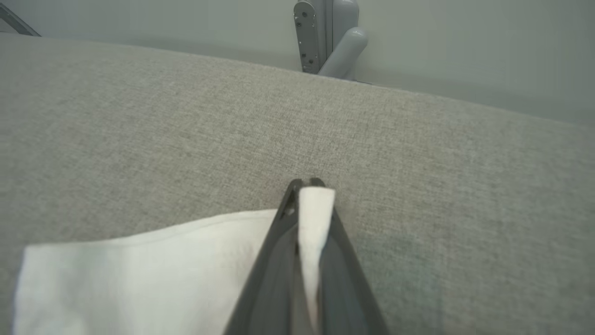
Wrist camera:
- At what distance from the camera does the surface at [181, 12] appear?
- 325 millimeters
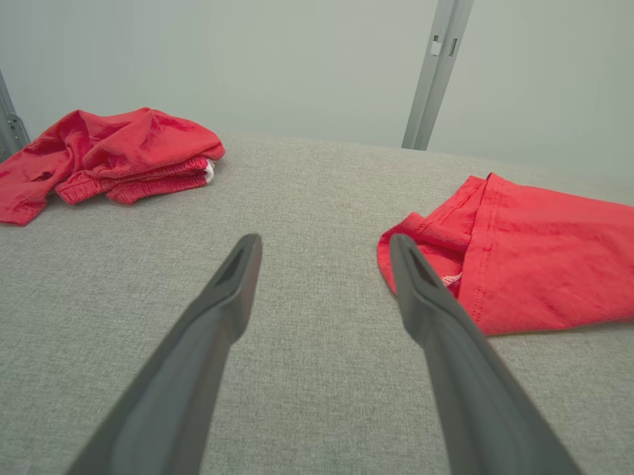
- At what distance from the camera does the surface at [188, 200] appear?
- 294 millimeters
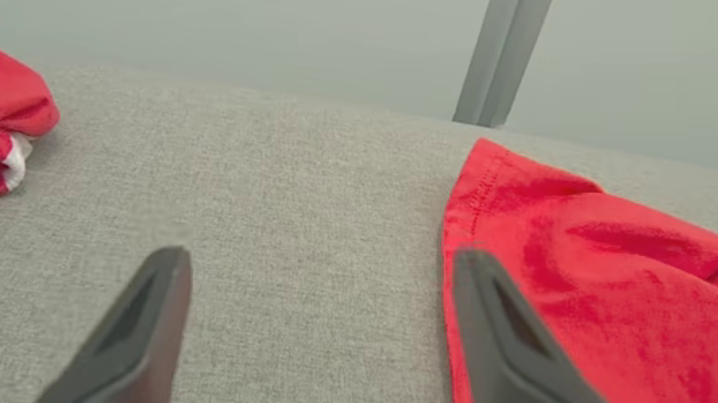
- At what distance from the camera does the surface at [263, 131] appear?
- 371 millimeters
